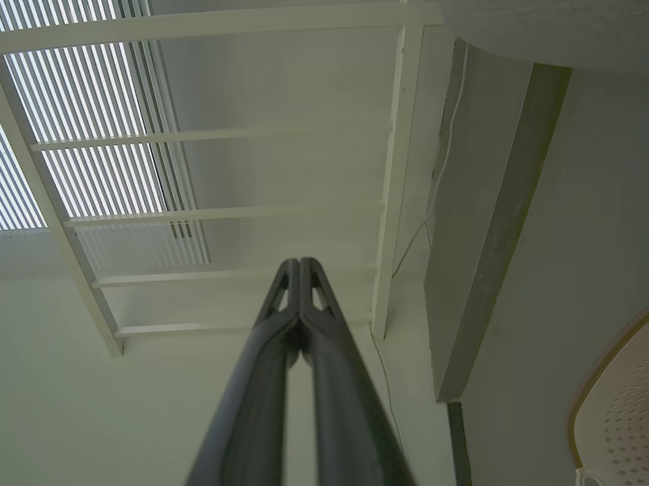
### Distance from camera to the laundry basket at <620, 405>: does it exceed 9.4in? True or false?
true

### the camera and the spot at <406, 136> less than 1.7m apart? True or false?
true

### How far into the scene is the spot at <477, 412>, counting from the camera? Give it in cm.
93.8cm

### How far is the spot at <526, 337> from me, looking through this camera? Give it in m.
0.722m

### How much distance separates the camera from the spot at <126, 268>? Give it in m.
0.990m

